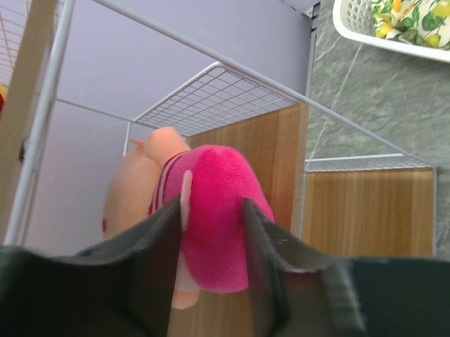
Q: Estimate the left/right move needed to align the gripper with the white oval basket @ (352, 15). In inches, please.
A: Right: 7.6 inches.
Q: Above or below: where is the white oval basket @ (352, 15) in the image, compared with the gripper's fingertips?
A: Above.
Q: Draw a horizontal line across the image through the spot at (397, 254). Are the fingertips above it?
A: Yes.
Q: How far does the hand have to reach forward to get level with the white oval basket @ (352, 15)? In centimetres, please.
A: 35.8 centimetres.
